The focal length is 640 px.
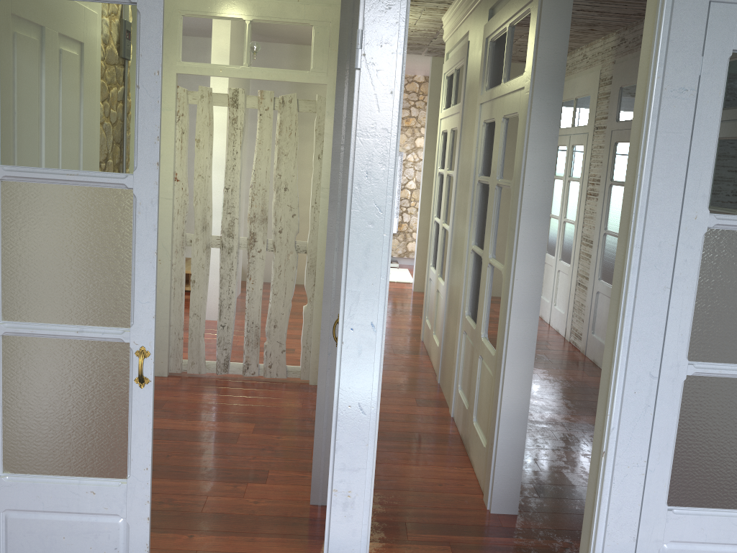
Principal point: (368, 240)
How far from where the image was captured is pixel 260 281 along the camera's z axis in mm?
4662

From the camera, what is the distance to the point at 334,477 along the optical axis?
1.84m

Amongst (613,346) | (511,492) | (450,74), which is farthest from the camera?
(450,74)

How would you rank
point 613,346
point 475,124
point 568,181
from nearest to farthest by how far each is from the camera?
point 613,346 → point 475,124 → point 568,181

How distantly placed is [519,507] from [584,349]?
308 cm

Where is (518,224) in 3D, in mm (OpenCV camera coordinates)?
(705, -78, 2993)

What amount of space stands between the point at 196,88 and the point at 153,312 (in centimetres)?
664

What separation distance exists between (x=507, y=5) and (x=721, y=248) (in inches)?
83.9

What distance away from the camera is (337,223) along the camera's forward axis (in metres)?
2.94

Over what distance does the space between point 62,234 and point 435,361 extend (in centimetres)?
386

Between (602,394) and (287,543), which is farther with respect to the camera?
(287,543)

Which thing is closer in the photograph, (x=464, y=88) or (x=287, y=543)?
(x=287, y=543)

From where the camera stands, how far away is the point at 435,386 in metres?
4.88

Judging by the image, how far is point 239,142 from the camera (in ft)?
14.8

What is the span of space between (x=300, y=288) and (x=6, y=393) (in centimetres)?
622

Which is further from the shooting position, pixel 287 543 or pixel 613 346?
pixel 287 543

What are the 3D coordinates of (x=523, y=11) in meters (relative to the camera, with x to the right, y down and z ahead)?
(0.77, -1.13, 3.16)

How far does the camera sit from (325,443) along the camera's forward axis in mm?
3084

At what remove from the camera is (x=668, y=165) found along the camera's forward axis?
1743 mm

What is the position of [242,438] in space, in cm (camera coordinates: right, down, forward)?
(-75, 117, 378)

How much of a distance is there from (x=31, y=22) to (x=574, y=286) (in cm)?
563

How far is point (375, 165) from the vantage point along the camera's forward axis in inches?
67.7

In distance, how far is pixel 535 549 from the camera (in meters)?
2.89
